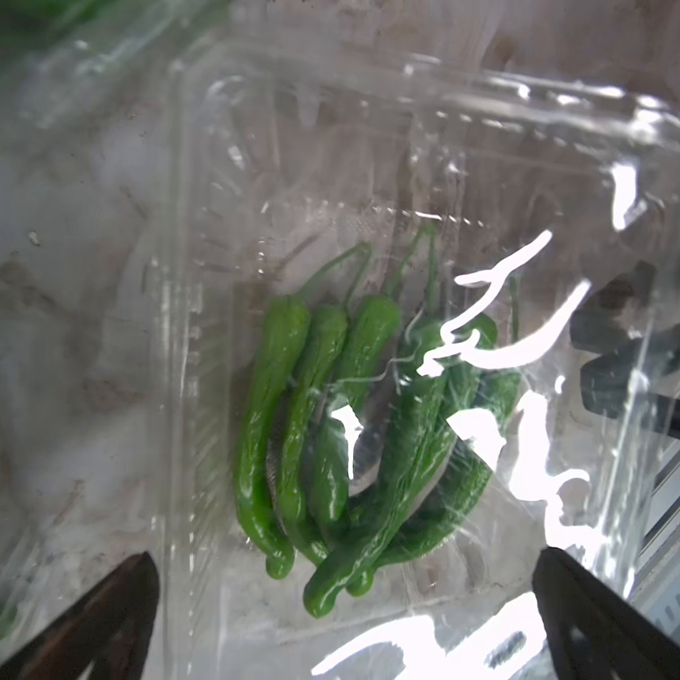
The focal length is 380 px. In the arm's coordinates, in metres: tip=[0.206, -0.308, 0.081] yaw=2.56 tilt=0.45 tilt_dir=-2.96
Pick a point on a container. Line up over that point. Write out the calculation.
Container: at (338, 145)
Spot straight below the gripper: (305, 476)
Offset right in the image ~ 0.018 m
Offset up in the image ~ 0.114 m
Image right, in the arm's axes = (cos(yaw), sin(yaw)) = (cos(2.56), sin(2.56)) = (-0.836, 0.549)
Image up, in the arm's axes = (-sin(yaw), cos(yaw)) = (-0.549, -0.836)
Move = offset right * image right + offset up * image up = 0.018 * (-0.836, 0.549) + 0.114 * (-0.549, -0.836) = (-0.078, -0.085) m
Goal = tip + move = (0.206, -0.308) + (-0.078, -0.085) = (0.128, -0.393) m
Distance to move = sqrt((-0.078)**2 + (-0.085)**2) = 0.115 m
Lined up before moving (within 0.02 m)? 0.115 >= 0.02, so no
